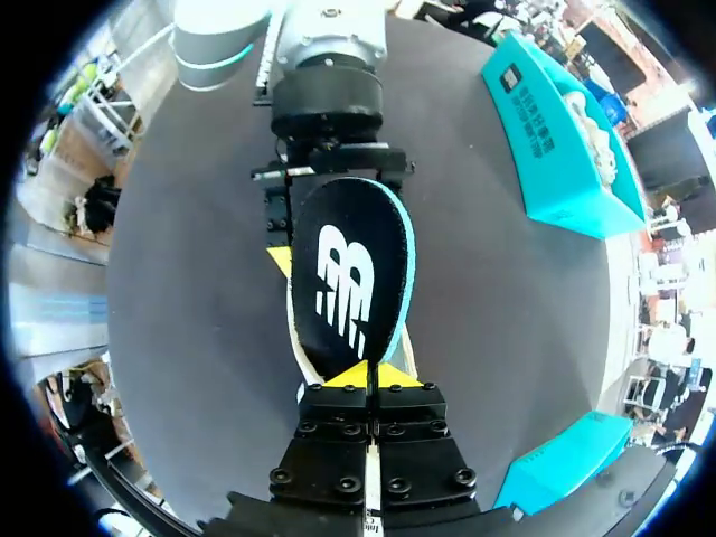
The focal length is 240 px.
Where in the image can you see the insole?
(352, 275)

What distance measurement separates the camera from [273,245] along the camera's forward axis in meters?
0.180

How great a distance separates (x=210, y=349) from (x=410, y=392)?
0.233 meters

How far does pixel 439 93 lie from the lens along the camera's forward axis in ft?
0.968

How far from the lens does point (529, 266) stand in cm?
28.8

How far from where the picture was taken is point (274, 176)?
16.7 centimetres

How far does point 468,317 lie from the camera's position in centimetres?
26.2

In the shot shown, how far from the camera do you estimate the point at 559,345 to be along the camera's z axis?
29.0 centimetres

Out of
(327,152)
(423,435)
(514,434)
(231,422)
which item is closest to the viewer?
(423,435)

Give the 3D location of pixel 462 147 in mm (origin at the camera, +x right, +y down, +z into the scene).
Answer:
(128, -185, 288)

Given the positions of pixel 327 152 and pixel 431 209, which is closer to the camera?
pixel 327 152

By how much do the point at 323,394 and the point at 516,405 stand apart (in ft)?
1.084

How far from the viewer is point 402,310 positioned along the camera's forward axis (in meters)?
0.107

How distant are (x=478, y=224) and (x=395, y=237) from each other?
217mm

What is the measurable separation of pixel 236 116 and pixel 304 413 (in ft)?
1.174

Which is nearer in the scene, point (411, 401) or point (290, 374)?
point (411, 401)

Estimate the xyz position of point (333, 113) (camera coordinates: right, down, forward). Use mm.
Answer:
(-20, -82, 98)

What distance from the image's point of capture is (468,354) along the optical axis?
258mm
